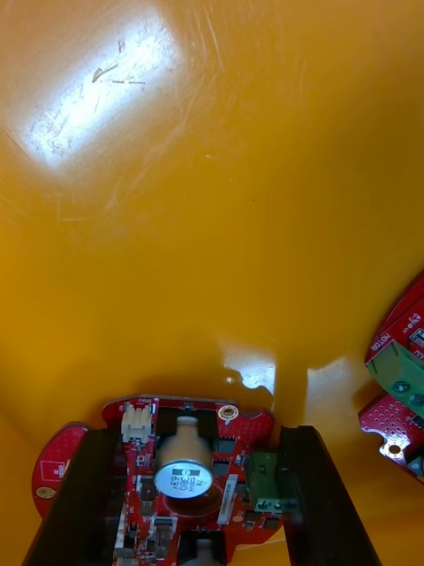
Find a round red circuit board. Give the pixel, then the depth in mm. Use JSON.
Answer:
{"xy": [189, 460], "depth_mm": 92}

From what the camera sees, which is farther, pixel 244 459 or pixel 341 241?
pixel 244 459

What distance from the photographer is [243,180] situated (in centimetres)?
8.4

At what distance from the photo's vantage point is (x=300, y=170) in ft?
0.269

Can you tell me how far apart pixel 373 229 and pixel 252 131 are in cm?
3.8

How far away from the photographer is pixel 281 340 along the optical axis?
0.100 meters

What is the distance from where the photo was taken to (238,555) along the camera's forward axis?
137 millimetres

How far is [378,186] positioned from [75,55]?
7.5 cm

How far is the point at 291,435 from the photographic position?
95 millimetres

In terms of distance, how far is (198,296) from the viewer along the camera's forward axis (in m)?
0.097

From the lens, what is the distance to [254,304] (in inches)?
3.80

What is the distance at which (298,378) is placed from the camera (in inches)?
4.12

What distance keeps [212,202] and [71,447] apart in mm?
87

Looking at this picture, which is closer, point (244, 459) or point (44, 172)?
point (44, 172)

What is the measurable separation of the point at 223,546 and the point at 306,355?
82 mm

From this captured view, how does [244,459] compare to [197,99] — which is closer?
[197,99]

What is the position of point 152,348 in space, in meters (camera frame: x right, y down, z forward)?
(-0.016, 0.022, 0.106)

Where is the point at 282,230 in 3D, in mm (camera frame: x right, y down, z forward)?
(20, -11, 88)
